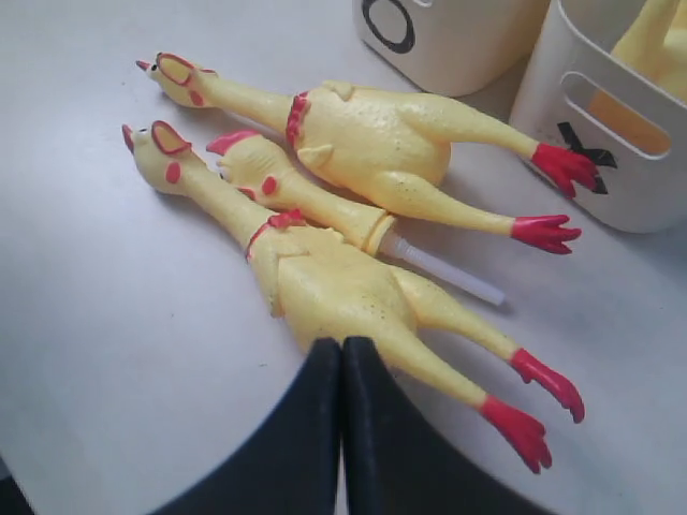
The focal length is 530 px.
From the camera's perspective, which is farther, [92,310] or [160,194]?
[160,194]

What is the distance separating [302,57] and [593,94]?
10.52 inches

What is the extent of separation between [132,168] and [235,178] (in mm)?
97

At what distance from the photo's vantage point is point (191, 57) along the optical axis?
19.88 inches

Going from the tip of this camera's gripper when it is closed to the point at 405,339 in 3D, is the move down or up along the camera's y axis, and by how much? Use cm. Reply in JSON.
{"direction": "down", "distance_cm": 2.5}

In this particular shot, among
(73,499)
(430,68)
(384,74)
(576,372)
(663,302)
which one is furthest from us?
(384,74)

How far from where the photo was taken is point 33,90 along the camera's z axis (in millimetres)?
487

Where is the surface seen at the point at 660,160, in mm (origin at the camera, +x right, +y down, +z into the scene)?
(200, -47, 334)

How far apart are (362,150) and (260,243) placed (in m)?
0.100

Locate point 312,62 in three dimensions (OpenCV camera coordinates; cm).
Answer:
(-2.7, -16.3, 50.2)

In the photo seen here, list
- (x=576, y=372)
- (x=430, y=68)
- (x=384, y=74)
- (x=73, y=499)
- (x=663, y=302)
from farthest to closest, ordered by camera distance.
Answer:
(x=384, y=74) → (x=430, y=68) → (x=663, y=302) → (x=576, y=372) → (x=73, y=499)

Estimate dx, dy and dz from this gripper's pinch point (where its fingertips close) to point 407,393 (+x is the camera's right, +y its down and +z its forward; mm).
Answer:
(46, 78, 247)

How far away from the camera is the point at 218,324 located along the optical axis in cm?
38.9

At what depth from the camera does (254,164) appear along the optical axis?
41.6 centimetres

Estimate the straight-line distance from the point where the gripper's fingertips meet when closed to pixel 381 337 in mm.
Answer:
175

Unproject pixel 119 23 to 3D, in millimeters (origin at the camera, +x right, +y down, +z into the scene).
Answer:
(-218, -209, 524)

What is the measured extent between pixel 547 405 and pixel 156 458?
10.40 inches

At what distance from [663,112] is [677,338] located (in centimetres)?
17.4

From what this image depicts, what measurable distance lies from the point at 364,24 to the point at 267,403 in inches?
13.30

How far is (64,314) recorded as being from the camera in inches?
15.47

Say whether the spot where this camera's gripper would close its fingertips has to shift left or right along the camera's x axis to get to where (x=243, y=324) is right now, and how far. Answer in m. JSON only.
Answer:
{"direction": "left", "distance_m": 0.072}

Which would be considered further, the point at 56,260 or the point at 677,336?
the point at 56,260

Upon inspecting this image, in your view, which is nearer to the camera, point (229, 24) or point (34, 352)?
point (34, 352)

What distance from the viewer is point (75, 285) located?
403 millimetres

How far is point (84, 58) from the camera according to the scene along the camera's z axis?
0.505 metres

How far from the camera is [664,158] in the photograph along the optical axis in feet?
1.089

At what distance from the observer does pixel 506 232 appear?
1.157 ft
